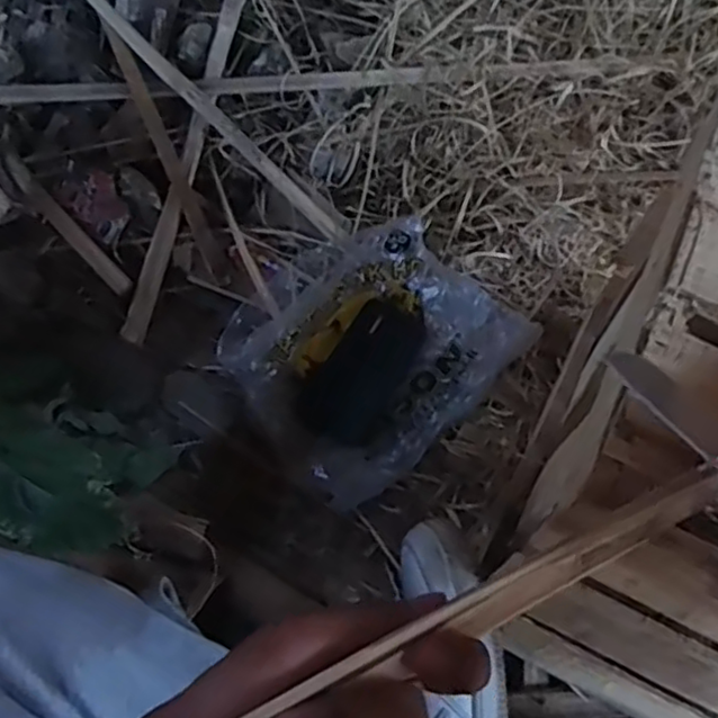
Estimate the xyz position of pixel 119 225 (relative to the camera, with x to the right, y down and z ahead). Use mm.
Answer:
(-283, -158, 858)

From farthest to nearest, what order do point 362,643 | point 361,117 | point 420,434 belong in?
point 361,117 → point 420,434 → point 362,643

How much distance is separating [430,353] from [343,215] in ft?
0.745

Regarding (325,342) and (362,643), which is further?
(325,342)

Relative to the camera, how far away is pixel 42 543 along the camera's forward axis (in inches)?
24.41

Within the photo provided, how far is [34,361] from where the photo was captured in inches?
28.55

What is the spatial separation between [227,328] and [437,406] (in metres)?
0.241

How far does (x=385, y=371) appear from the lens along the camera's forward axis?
0.783 m

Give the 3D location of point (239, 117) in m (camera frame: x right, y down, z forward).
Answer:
(-0.153, -0.307, 0.925)

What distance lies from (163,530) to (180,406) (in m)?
0.181

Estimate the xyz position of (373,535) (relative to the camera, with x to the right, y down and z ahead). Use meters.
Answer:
(0.014, 0.181, 0.745)

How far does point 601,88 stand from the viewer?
0.912 meters

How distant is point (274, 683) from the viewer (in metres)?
0.256

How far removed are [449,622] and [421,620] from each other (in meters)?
0.020

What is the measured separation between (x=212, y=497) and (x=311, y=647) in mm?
471

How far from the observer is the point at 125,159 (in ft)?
2.926

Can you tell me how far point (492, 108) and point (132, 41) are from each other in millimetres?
471

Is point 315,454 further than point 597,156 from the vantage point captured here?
No

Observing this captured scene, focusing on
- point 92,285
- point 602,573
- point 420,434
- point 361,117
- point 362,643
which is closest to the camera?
point 362,643

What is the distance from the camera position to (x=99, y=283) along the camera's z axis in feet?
2.806

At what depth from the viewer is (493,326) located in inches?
30.53

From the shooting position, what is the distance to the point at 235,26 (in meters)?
0.991
